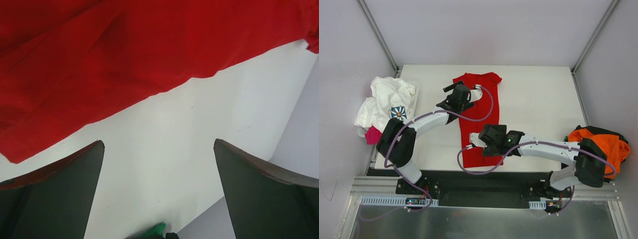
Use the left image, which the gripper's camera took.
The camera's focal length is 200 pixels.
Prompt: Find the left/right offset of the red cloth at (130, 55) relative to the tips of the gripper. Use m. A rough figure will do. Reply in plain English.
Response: Roughly 0.03 m to the left for the red cloth at (130, 55).

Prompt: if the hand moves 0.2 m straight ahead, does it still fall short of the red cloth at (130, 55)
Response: nope

